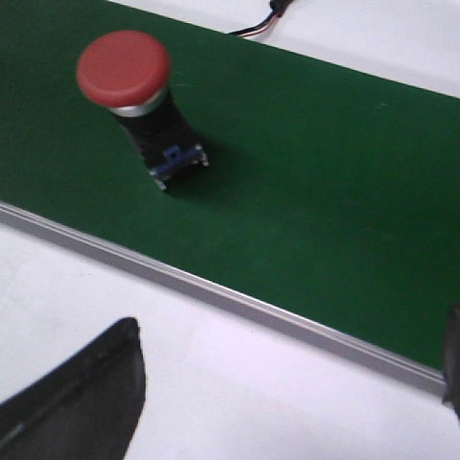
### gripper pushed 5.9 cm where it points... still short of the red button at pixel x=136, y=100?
yes

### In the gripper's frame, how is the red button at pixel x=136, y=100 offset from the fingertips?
left: 6.3 cm, up: 4.9 cm, forward: 9.0 cm

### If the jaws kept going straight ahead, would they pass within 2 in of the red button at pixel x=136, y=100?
no

